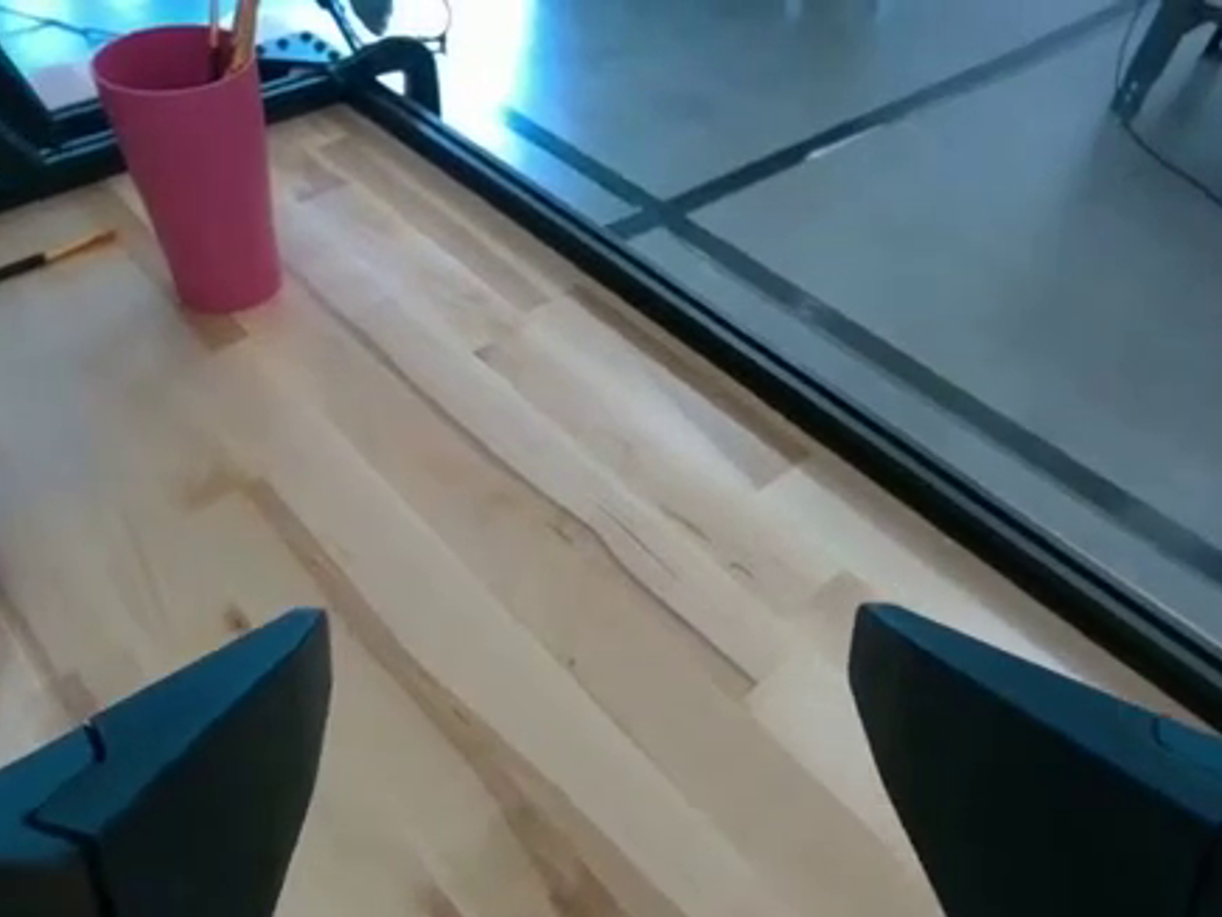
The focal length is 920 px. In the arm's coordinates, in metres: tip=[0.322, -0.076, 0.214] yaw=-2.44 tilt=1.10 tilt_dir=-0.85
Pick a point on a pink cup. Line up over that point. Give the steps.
Pink cup: pixel (186, 121)
Where the gripper would land: below the picture
Offset right in the picture: about -0.178 m
Offset up in the picture: about 0.363 m
Picture right, in the arm's axes = (cos(yaw), sin(yaw)) = (cos(-2.44), sin(-2.44)) = (-0.764, -0.645)
Picture up, in the arm's axes = (-sin(yaw), cos(yaw)) = (0.645, -0.764)
Move = offset right * picture right + offset up * picture up = -0.178 * (-0.764, -0.645) + 0.363 * (0.645, -0.764) = (0.370, -0.163) m
Goal = tip + move = (0.322, -0.076) + (0.370, -0.163) = (0.692, -0.239) m
Length of the move = sqrt(0.370^2 + (-0.163)^2) = 0.404 m
Lined up to begin with (within 0.02 m)? 0.404 >= 0.02, so no
